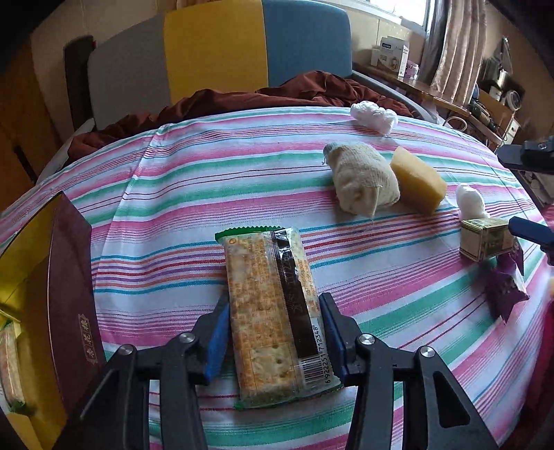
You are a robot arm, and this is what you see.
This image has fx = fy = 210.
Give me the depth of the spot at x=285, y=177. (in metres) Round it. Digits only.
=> 0.19
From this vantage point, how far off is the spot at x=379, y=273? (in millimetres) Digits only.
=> 138
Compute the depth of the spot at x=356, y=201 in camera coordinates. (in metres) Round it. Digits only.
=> 0.15
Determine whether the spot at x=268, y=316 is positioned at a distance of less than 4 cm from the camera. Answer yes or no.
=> No
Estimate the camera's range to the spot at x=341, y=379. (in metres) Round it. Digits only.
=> 0.07
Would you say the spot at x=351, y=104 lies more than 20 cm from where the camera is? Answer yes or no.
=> Yes
